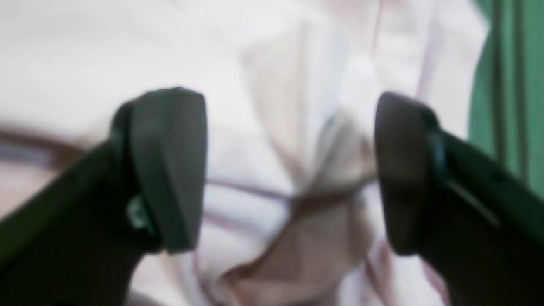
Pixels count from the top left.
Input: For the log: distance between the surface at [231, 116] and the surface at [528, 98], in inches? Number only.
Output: 4.3
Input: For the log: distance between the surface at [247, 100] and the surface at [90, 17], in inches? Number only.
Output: 2.8
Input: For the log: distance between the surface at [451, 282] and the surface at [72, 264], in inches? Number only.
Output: 3.0
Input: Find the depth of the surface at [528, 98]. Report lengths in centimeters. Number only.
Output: 13.8
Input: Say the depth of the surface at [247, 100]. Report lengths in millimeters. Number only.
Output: 129
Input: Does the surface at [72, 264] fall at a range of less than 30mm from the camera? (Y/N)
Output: N
